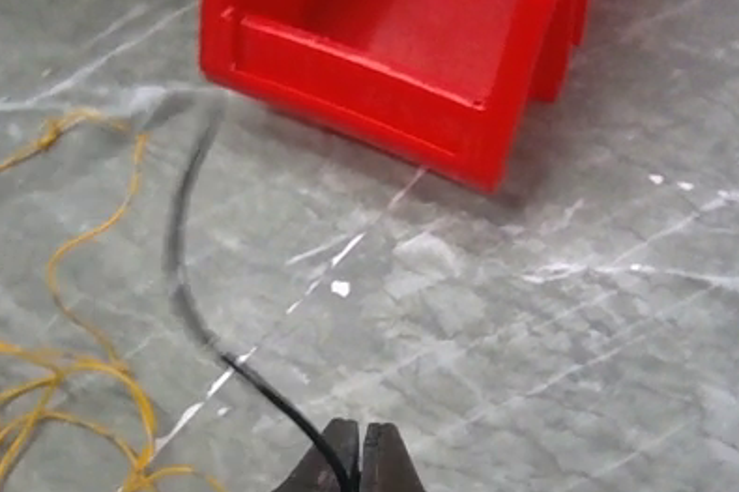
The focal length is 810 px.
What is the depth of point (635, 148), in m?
0.30
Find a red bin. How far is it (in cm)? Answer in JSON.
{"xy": [397, 2], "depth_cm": 33.0}
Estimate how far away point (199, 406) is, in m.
0.29
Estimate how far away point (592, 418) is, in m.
0.27
